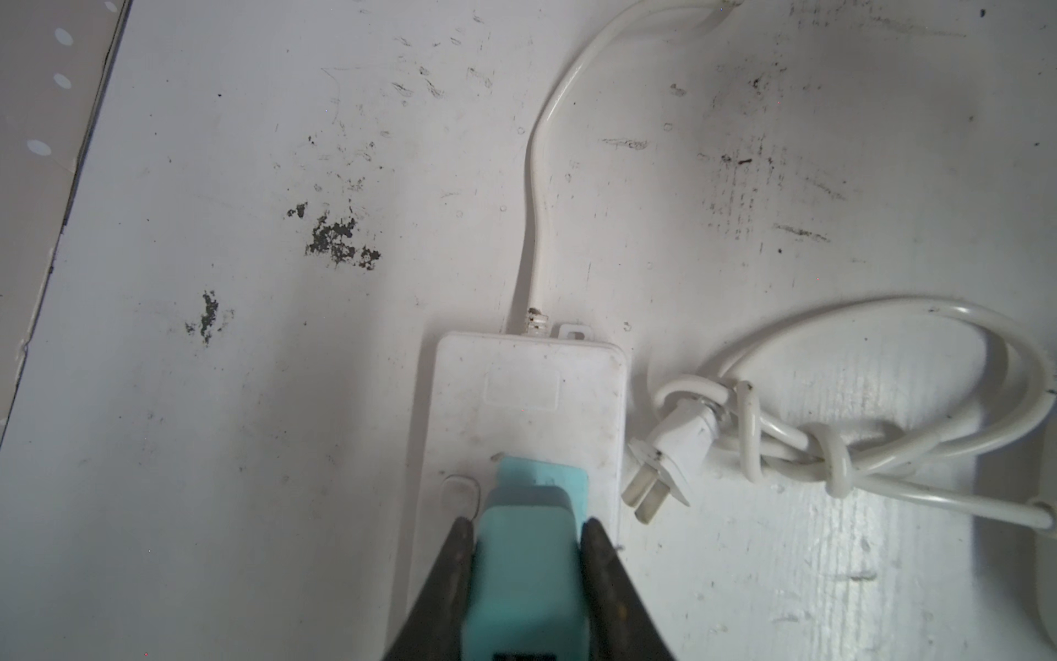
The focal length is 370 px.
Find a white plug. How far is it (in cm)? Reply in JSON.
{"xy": [673, 450], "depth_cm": 13.3}
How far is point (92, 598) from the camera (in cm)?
20.9
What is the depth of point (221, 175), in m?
0.23
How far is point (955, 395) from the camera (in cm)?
14.1
